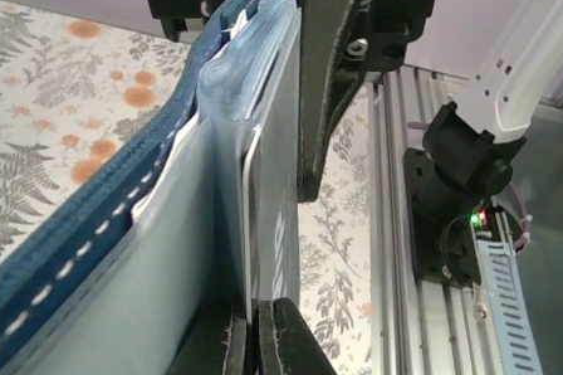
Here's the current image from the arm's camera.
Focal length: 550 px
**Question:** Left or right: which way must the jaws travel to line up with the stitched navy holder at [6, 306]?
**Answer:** left

